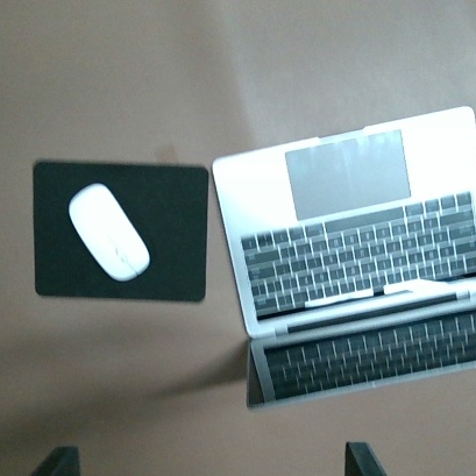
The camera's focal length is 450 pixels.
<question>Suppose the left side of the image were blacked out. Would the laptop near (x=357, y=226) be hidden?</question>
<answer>no</answer>
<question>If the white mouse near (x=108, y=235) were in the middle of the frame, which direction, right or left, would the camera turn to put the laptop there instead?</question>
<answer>right</answer>
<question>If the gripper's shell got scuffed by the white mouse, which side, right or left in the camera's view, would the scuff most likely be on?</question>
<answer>left</answer>
